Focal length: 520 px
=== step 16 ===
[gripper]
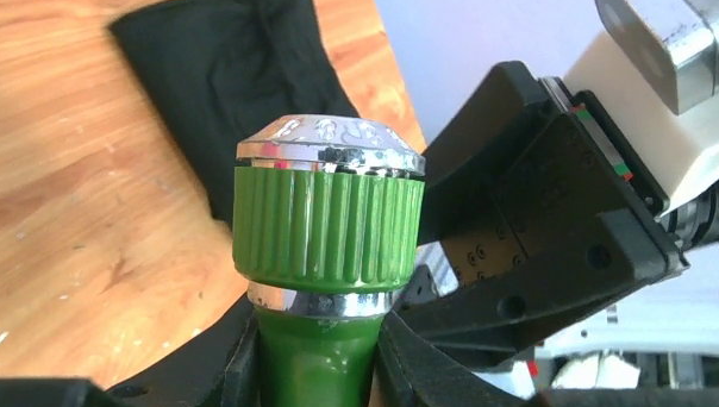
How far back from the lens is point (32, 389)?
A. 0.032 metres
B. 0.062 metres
A
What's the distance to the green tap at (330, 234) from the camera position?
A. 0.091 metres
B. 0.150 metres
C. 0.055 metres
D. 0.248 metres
A
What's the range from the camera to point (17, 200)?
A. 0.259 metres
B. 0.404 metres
A
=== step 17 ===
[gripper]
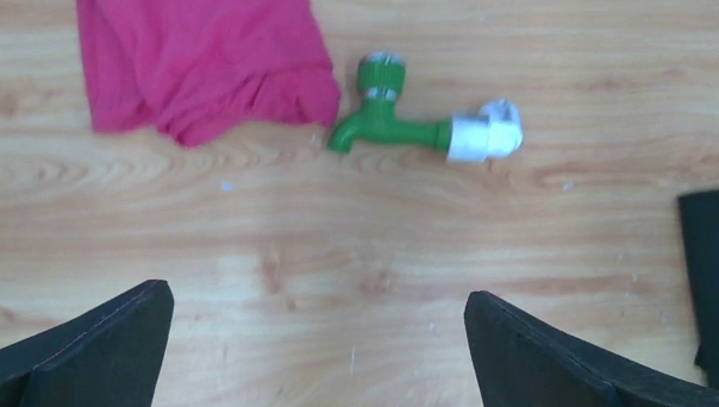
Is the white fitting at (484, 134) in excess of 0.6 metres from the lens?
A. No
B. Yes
A
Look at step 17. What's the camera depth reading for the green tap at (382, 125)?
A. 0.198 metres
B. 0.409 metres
B
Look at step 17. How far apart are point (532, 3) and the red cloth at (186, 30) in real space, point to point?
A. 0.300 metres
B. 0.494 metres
A
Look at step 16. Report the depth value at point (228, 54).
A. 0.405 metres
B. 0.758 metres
A
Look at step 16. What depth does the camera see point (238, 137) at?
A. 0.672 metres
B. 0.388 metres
B
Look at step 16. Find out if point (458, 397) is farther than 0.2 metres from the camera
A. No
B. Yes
A
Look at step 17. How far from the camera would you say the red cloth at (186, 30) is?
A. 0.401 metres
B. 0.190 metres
A
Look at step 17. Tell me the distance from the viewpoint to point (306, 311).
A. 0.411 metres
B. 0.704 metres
A
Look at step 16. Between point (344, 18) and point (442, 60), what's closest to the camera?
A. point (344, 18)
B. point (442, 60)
A
